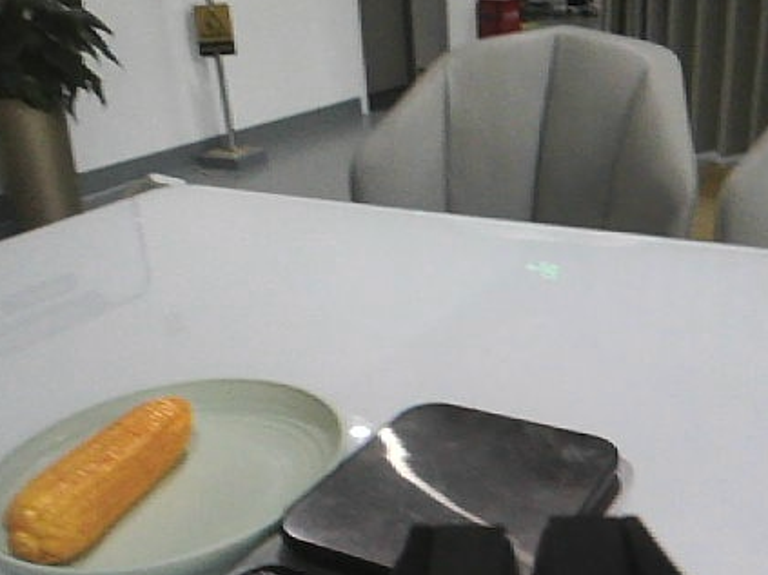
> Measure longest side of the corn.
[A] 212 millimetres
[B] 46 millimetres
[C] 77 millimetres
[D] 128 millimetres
D
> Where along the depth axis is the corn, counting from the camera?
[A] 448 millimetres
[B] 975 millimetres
A
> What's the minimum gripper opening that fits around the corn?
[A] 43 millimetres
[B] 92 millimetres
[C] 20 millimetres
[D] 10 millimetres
A
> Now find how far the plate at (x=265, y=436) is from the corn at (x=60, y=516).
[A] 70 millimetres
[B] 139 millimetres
B
